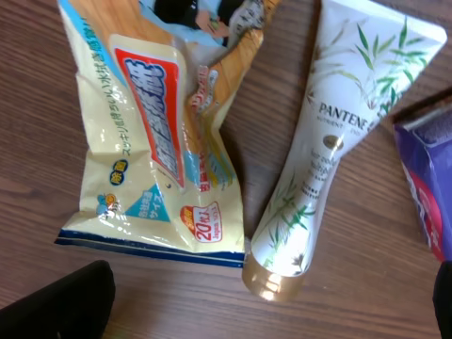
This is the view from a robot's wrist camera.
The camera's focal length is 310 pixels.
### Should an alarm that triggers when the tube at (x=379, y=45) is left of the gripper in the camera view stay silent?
Yes

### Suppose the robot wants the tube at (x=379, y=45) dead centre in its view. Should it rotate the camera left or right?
Right

